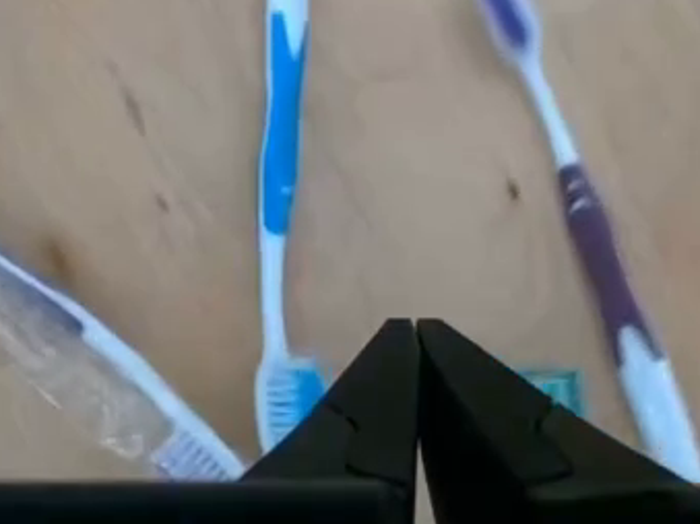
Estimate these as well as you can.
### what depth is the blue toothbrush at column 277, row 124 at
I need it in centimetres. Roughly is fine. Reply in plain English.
In camera coordinates, the blue toothbrush at column 277, row 124 has a depth of 19 cm.

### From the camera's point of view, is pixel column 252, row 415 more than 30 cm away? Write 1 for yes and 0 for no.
0

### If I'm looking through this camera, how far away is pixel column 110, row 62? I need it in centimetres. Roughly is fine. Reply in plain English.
From where the picture was taken, pixel column 110, row 62 is about 19 cm away.

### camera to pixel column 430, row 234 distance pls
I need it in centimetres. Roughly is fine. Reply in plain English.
The camera sees pixel column 430, row 234 at a depth of 20 cm.

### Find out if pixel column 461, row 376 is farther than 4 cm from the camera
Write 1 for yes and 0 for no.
1

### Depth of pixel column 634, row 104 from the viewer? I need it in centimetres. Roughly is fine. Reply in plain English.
As far as I can tell, pixel column 634, row 104 is 21 cm from the camera.

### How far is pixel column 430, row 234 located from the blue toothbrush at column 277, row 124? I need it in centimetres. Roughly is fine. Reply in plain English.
The actual distance between pixel column 430, row 234 and the blue toothbrush at column 277, row 124 is close to 5 cm.

